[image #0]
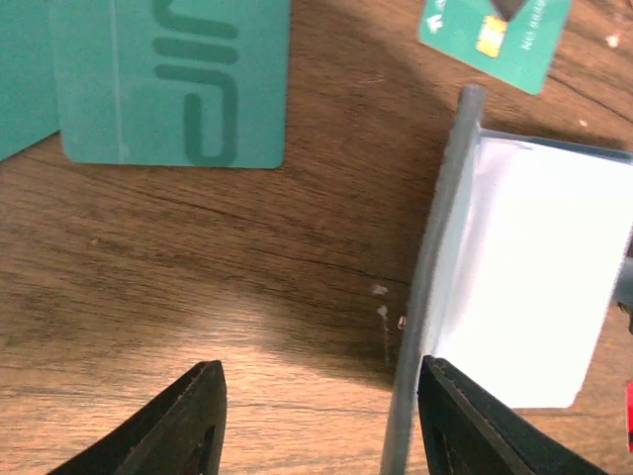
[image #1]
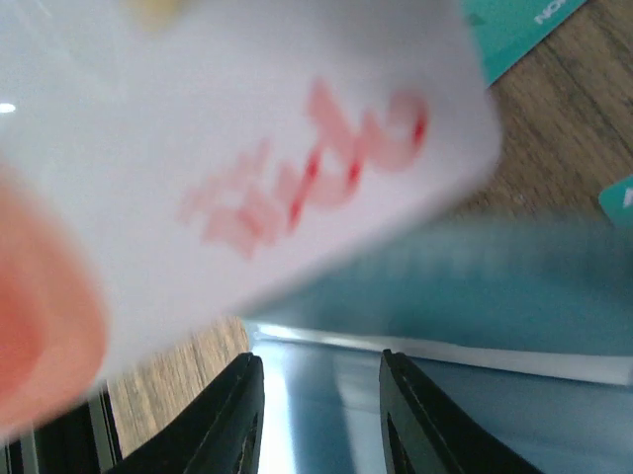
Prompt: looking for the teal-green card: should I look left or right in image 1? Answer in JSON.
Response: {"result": "right"}

